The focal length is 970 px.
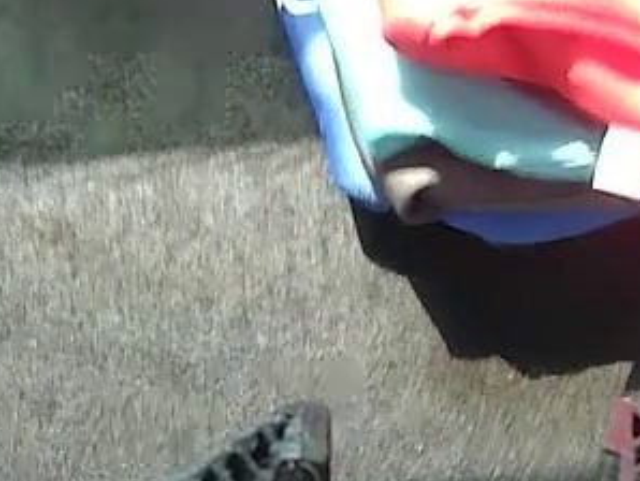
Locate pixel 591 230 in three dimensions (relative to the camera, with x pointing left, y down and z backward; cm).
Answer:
(-9.0, -0.3, -31.9)

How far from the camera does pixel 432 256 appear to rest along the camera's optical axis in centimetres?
31.5

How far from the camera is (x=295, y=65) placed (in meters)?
0.334

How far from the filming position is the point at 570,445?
0.972ft

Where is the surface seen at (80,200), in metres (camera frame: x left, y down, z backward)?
(0.077, -0.013, -0.317)

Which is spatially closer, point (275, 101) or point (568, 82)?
point (568, 82)

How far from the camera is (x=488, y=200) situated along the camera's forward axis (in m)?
0.265

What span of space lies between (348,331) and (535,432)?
6.6 centimetres

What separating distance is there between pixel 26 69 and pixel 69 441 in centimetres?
12.5

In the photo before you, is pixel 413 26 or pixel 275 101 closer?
pixel 413 26

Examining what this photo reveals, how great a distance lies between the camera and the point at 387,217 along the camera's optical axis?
1.044ft

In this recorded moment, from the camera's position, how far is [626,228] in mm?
320

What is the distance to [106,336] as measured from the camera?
0.996 ft

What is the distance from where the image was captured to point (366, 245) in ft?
1.034

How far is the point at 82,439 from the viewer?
0.293 meters

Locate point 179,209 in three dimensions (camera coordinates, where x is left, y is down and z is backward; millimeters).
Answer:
(45, -10, -317)

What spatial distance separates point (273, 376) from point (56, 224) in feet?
0.279

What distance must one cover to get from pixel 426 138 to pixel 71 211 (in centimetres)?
12.3

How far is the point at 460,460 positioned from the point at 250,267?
9.0 centimetres

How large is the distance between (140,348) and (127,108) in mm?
82

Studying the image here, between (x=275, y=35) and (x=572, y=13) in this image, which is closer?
(x=572, y=13)
